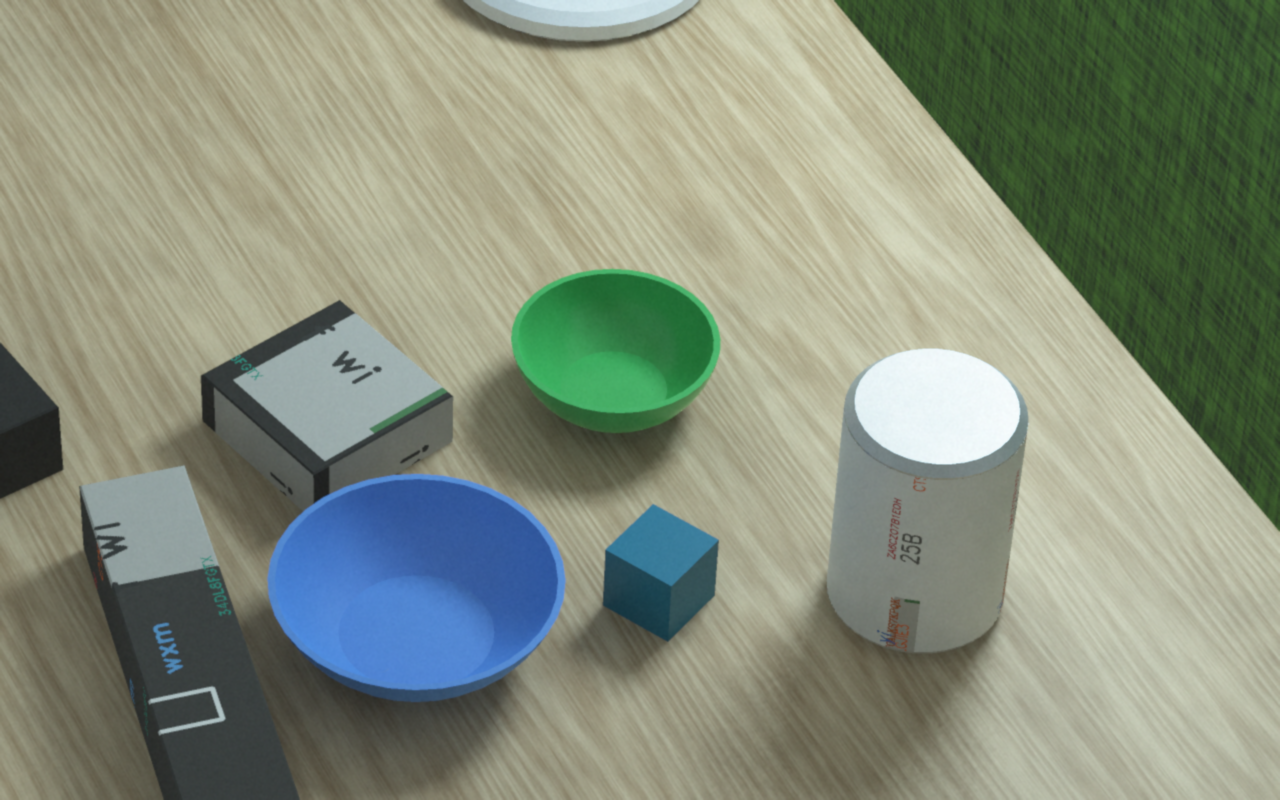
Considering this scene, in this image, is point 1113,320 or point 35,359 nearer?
point 35,359

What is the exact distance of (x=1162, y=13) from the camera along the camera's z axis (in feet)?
7.213

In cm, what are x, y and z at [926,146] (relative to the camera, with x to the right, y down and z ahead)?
(13.3, -11.7, 205.4)

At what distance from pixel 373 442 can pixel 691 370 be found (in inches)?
5.90

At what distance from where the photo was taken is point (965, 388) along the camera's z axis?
1.779m

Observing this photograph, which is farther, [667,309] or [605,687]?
[667,309]

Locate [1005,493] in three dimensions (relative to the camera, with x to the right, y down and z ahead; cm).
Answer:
(14.6, 3.7, 177.2)

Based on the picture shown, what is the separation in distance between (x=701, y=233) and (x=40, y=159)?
30.4 centimetres

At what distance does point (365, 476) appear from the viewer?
187.1 cm

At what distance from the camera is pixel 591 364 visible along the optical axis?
1.934m

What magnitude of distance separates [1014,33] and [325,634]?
696 millimetres

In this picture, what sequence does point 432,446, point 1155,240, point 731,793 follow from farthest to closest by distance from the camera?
point 1155,240
point 432,446
point 731,793

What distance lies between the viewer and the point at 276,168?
2025mm

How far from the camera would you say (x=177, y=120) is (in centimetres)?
204.6

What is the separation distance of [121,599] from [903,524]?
0.314 metres

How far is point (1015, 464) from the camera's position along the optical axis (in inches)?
69.55

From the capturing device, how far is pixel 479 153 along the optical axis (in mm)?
2038

